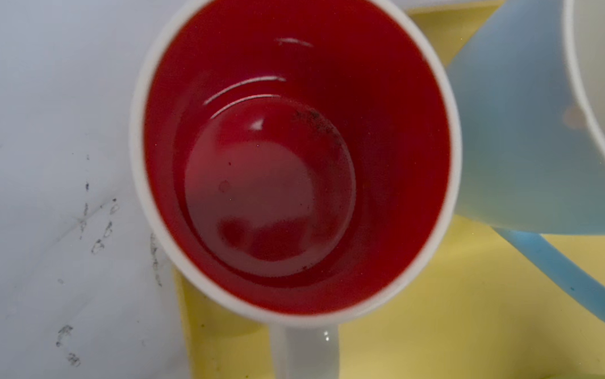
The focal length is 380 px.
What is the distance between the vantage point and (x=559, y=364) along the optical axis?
0.619 feet

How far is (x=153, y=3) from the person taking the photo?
0.588 feet

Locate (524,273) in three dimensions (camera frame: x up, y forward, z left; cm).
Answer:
(-4.1, 19.2, -11.4)

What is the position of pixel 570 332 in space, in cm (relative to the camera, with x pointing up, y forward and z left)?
(-7.0, 19.2, -13.9)

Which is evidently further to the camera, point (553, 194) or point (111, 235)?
point (111, 235)

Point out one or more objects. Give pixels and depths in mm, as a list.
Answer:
- red-lined mug [290,144]: 173 mm

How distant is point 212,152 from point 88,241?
0.061 metres

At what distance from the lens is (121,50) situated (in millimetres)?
174

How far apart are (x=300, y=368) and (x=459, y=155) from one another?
6.9 centimetres

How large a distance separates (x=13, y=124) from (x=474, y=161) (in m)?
0.180

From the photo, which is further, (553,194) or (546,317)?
(546,317)

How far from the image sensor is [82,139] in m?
0.166

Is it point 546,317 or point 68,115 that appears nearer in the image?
point 68,115

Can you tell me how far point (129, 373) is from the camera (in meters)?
0.156

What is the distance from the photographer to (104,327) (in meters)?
0.157

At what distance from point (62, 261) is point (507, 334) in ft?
0.677

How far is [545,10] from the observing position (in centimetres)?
9.3

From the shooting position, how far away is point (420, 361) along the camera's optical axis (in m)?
0.176
